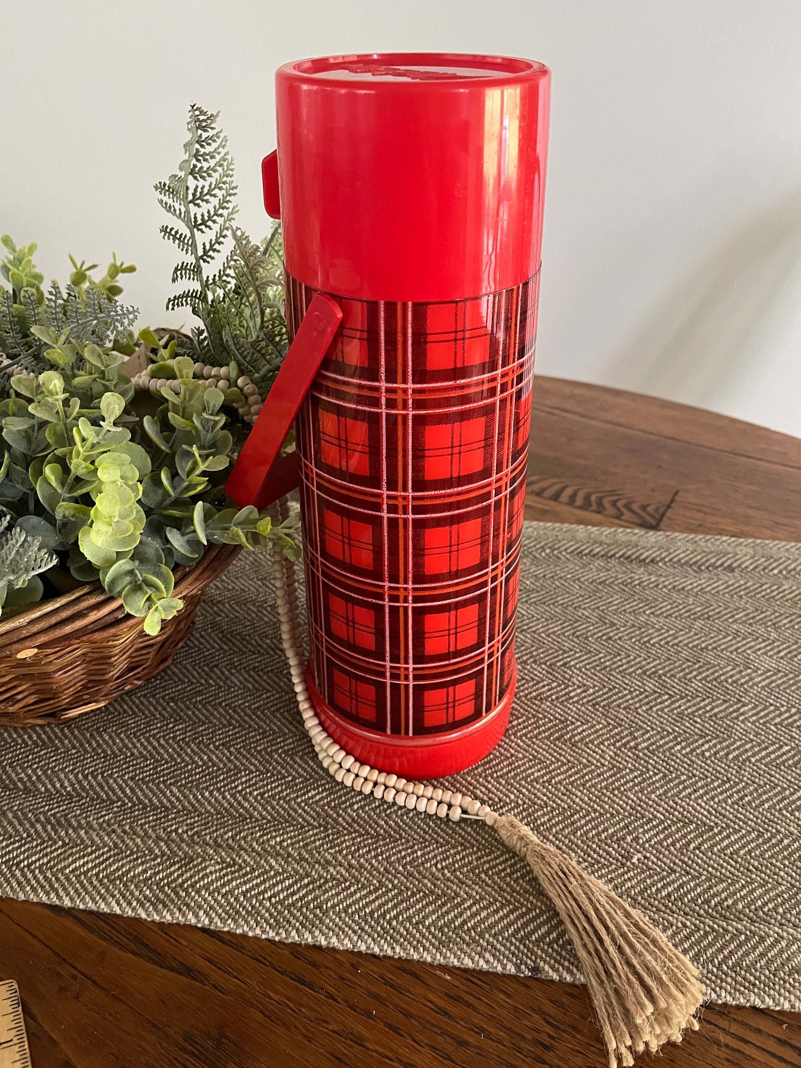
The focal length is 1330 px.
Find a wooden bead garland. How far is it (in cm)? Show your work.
Position in the image: (329, 744)
Edges: (271, 507), (454, 821)
Span in pixels = √((454 - 271)² + (821 - 507)²) = 363 px
Real span ≈ 17.8 cm
Distance from the camera = focal length × real span / span in pixels = 1330 × 17.8 / 363 = 65.2 cm
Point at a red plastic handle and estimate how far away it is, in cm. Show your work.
Position in the image: (283, 410)
Edges: (242, 506), (328, 297)
Span in pixels = √((328 - 242)² + (506 - 297)²) = 226 px
Real span ≈ 10.3 cm
Distance from the camera = focal length × real span / span in pixels = 1330 × 10.3 / 226 = 60.6 cm
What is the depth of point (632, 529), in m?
0.829
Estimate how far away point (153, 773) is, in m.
0.654
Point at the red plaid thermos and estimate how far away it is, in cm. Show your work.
Position in the image: (409, 386)
Edges: (409, 55), (409, 775)
Span in pixels = 775 - 55 = 720 px
Real span ≈ 31.3 cm
Distance from the camera = focal length × real span / span in pixels = 1330 × 31.3 / 720 = 57.8 cm
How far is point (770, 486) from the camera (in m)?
0.850
